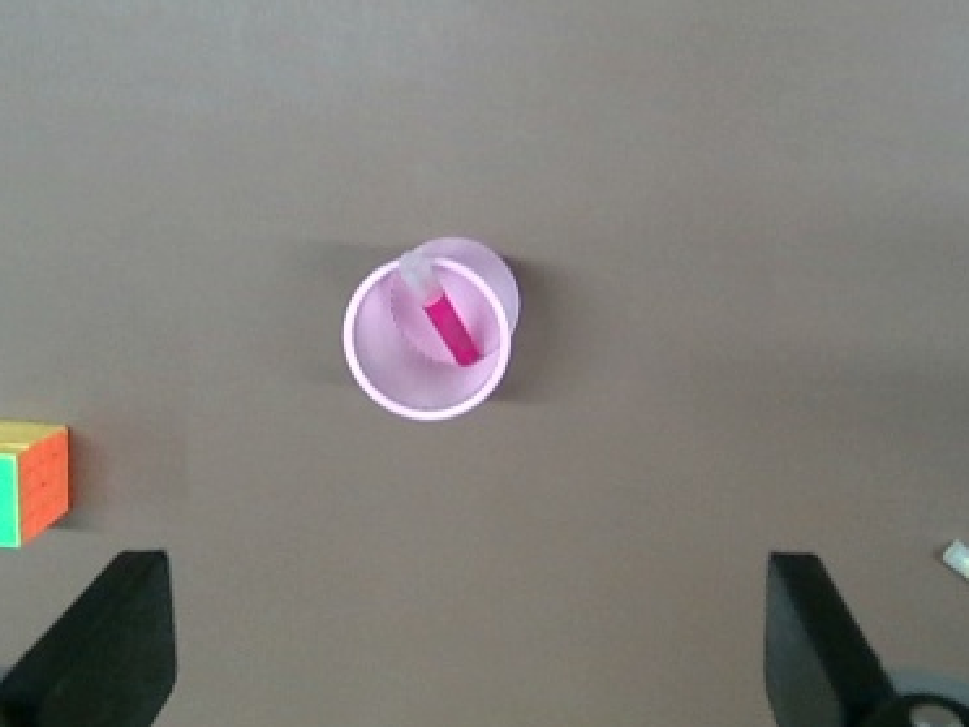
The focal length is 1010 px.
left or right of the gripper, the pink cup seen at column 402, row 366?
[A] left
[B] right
A
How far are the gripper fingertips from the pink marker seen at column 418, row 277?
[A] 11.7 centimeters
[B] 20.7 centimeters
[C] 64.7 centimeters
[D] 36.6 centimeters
D
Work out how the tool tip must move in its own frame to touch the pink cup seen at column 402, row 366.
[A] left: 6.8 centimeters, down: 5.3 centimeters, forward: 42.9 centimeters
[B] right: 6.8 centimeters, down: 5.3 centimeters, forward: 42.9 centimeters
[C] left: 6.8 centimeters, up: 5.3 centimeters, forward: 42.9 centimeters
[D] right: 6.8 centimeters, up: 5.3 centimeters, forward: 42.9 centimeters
A
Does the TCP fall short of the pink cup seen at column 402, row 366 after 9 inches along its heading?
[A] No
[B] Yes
B
